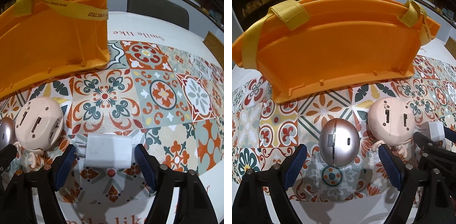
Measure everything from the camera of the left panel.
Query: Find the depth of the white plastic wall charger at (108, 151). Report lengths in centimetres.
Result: Maybe 9.8 cm.
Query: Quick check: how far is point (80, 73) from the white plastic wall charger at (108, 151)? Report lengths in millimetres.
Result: The distance is about 130 mm.
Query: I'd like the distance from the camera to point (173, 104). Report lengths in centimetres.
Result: Close to 14.8 cm.
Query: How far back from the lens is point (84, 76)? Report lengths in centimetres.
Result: Looks like 15.9 cm.
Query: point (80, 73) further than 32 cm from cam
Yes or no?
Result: no
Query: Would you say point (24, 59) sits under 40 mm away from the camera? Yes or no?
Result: no
